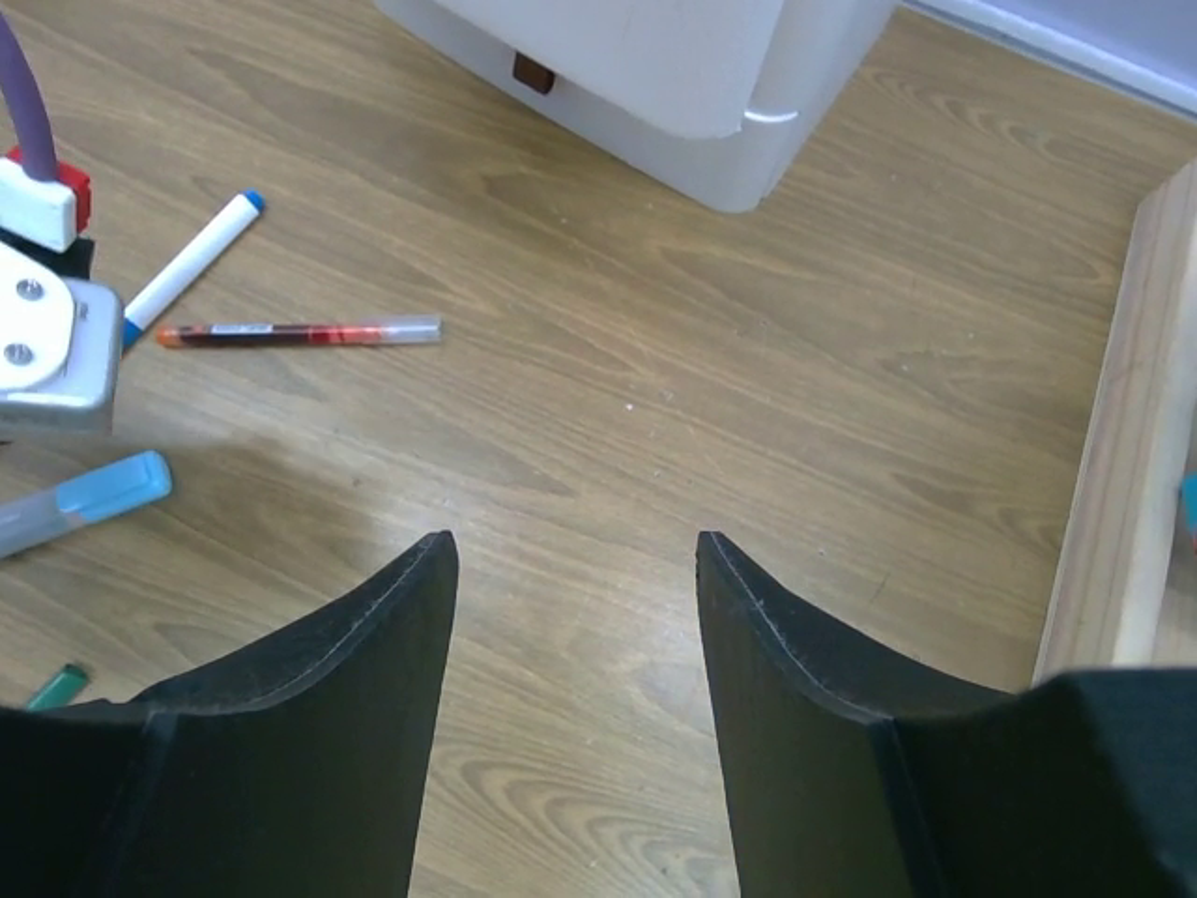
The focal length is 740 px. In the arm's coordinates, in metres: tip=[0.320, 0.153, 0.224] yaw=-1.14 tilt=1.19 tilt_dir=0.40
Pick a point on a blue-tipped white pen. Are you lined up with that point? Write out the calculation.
Blue-tipped white pen: pixel (173, 281)
Spot straight below the gripper: (562, 631)
Error right in the image ≈ -0.200 m
Error up in the image ≈ 0.175 m
Image right, in the arm's axes = (cos(yaw), sin(yaw)) = (cos(-1.14), sin(-1.14)) = (0.418, -0.909)
Image up, in the arm's axes = (-sin(yaw), cos(yaw)) = (0.909, 0.418)
Move = error right × image right + error up × image up = -0.200 × (0.418, -0.909) + 0.175 × (0.909, 0.418) = (0.075, 0.255) m
Target = tip + move = (0.320, 0.153) + (0.075, 0.255) = (0.395, 0.408) m
Length of the move = √(0.075² + 0.255²) = 0.266 m
Lined up (within 0.02 m)? 0.266 ≥ 0.02, so no
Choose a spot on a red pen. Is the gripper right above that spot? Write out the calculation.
Red pen: pixel (408, 328)
Spot straight below the gripper: (562, 631)
Error right in the image ≈ -0.079 m
Error up in the image ≈ 0.151 m
Image right, in the arm's axes = (cos(yaw), sin(yaw)) = (cos(-1.14), sin(-1.14)) = (0.418, -0.909)
Image up, in the arm's axes = (-sin(yaw), cos(yaw)) = (0.909, 0.418)
Move = error right × image right + error up × image up = -0.079 × (0.418, -0.909) + 0.151 × (0.909, 0.418) = (0.104, 0.135) m
Target = tip + move = (0.320, 0.153) + (0.104, 0.135) = (0.424, 0.288) m
Length of the move = √(0.104² + 0.135²) = 0.170 m
Lined up (within 0.02 m)? 0.170 ≥ 0.02, so no
